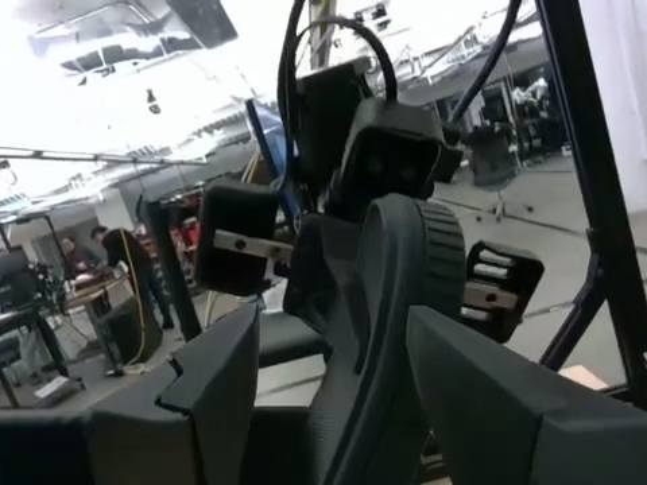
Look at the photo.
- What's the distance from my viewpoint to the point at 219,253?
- 241 millimeters
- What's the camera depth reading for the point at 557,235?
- 3831 millimeters
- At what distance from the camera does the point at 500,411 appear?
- 68 millimeters
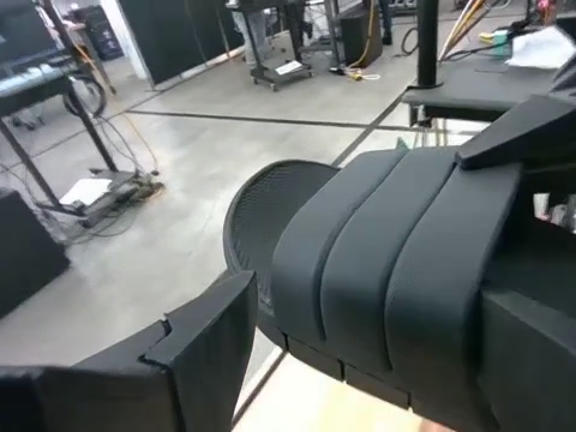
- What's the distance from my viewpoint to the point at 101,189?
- 2960 millimeters
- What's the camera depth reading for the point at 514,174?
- 119 millimeters
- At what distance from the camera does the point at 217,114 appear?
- 4118 millimeters
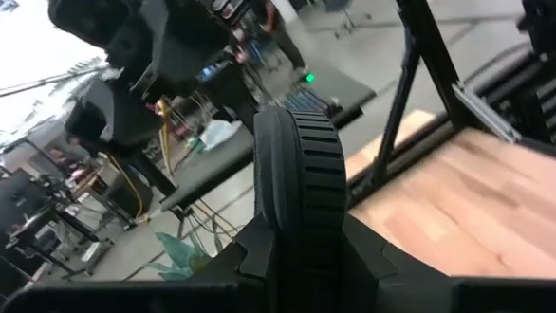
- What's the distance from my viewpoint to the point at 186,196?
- 987 millimeters
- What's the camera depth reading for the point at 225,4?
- 239 millimeters
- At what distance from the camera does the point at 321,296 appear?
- 84 millimeters
